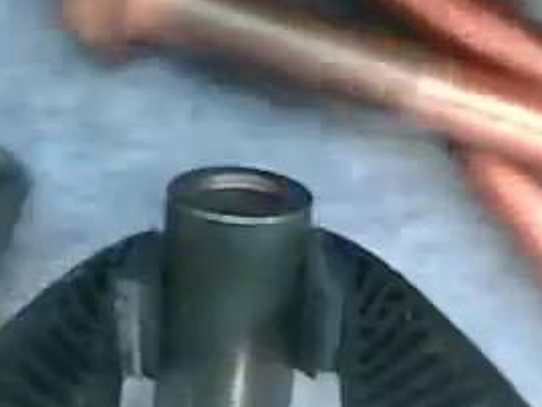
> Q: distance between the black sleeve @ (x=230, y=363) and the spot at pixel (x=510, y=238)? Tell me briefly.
Around 4.3 cm, point to point.
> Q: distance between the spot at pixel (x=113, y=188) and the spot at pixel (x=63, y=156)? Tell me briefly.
Around 0.8 cm, point to point.
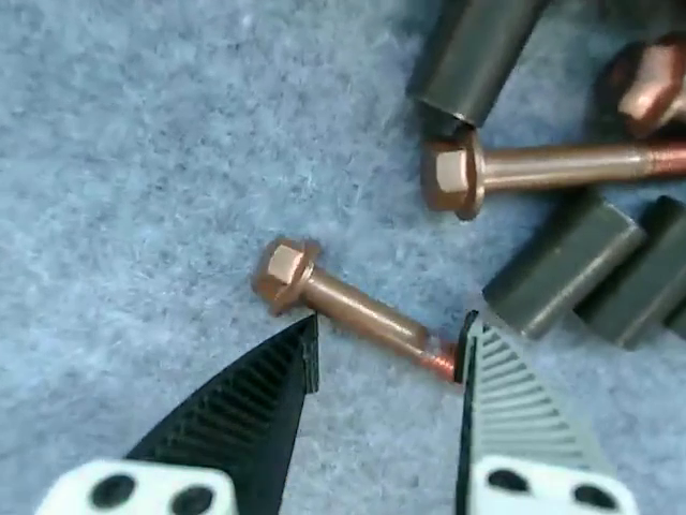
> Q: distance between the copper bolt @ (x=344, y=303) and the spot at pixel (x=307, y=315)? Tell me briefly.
Around 1.3 cm, point to point.
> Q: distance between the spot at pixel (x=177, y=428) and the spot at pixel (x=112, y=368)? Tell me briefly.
Around 4.9 cm, point to point.
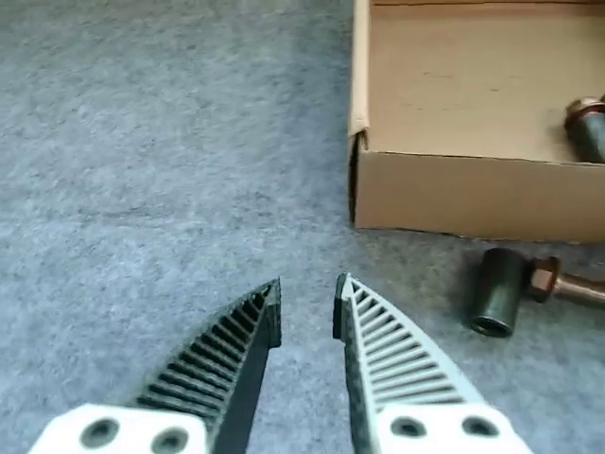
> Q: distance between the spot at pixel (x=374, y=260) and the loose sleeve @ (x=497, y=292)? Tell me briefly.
Around 5.0 cm, point to point.
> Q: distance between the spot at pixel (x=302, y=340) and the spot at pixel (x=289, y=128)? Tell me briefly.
Around 11.6 cm, point to point.
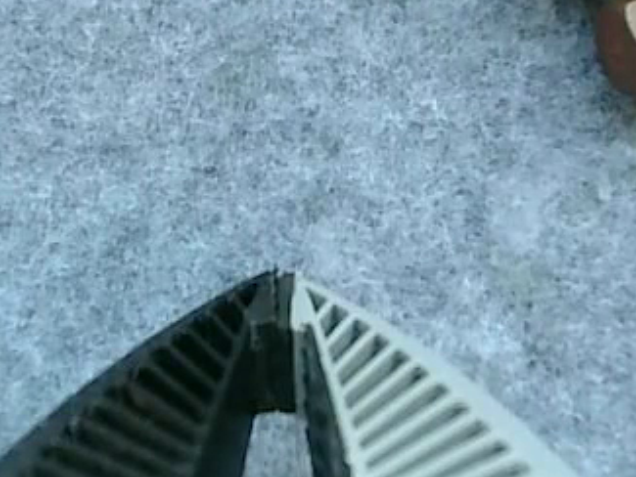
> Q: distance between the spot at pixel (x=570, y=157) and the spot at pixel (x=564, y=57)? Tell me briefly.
Around 1.4 cm, point to point.
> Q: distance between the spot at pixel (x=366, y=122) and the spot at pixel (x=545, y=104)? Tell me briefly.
Around 2.5 cm, point to point.
